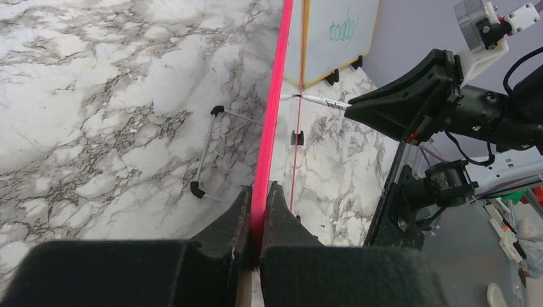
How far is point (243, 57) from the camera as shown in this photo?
1.730 feet

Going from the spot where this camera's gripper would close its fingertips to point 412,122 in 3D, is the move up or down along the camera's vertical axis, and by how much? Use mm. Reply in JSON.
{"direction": "up", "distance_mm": 60}

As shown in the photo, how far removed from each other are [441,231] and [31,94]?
0.826m

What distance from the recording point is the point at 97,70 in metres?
0.356

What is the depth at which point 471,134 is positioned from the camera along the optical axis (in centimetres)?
32.0

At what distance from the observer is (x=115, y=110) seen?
0.351 metres

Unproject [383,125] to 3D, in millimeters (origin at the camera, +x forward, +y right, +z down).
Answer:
(356, 141, -41)

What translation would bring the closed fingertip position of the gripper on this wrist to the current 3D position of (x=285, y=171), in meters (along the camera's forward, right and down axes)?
(0.326, 0.027, 0.007)

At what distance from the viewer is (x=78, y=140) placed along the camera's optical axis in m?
0.313

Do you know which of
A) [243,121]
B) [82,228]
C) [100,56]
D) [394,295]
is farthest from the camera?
[243,121]

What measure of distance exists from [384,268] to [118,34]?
47.3 centimetres

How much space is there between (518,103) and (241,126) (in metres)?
0.352

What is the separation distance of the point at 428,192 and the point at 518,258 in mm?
549

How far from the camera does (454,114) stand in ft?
1.001

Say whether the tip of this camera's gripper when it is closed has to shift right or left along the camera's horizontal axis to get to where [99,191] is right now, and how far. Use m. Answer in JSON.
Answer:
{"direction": "left", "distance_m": 0.188}

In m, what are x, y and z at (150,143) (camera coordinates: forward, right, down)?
(0.360, -0.161, -0.017)

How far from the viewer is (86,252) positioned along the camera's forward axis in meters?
0.034

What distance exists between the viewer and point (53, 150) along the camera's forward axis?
29.6 cm

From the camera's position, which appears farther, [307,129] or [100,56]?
[307,129]

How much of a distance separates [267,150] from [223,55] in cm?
42.7

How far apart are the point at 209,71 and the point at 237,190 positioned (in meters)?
0.209

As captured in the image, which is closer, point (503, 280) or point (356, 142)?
point (356, 142)

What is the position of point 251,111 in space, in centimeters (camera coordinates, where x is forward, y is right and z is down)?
(48.2, -3.9, -7.8)

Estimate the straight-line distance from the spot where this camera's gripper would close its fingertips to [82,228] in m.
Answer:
0.241

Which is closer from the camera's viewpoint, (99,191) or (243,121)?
(99,191)

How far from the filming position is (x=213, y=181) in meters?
0.388

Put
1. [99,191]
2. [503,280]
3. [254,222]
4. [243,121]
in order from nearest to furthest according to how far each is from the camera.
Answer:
[254,222] < [99,191] < [243,121] < [503,280]
